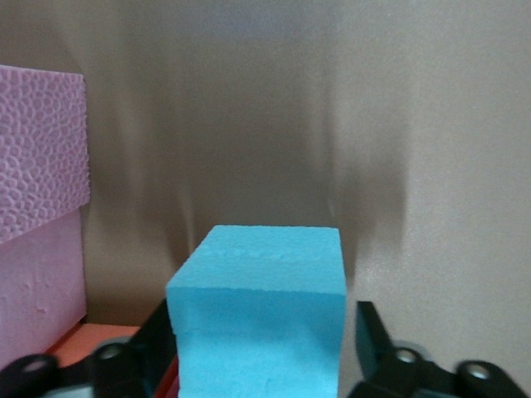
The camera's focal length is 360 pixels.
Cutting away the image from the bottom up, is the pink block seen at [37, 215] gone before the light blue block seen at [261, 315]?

no

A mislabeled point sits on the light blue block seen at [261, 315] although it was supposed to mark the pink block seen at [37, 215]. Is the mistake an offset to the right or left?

right

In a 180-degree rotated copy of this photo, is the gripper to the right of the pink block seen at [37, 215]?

no

